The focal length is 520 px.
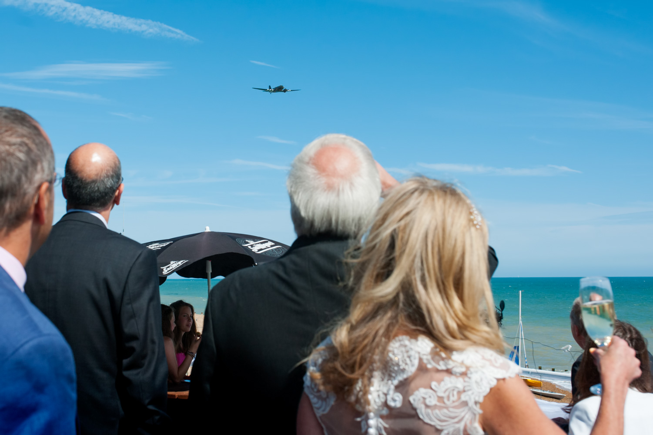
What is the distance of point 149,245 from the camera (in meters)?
6.93

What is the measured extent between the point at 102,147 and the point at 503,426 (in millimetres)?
2122

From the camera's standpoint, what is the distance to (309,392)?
150cm

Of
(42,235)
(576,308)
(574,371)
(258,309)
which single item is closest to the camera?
(42,235)

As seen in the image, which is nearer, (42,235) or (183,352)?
(42,235)

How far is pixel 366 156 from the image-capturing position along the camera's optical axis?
1.84 meters

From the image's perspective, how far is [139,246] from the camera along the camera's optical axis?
2426 millimetres

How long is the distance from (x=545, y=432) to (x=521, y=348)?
84.0ft

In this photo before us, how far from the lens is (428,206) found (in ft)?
4.73

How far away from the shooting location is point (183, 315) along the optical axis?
20.6 ft

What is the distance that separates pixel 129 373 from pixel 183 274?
5.72 m

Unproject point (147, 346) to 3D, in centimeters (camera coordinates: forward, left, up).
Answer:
(232, 80, -57)

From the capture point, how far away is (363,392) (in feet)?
4.60

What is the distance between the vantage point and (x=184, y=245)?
647 cm

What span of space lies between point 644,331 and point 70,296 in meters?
52.2

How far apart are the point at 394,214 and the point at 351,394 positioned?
504 mm

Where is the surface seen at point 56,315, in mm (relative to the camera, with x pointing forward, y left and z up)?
(2254, 1162, -424)

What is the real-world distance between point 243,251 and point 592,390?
186 inches

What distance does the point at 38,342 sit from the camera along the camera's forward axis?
1.06m

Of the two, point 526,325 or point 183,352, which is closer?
point 183,352

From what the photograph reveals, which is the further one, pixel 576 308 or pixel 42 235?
pixel 576 308

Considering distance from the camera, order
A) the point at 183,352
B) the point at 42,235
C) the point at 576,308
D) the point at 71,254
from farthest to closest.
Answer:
1. the point at 183,352
2. the point at 576,308
3. the point at 71,254
4. the point at 42,235

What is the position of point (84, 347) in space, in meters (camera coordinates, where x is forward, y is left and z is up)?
(2.25, 1.04, -0.56)
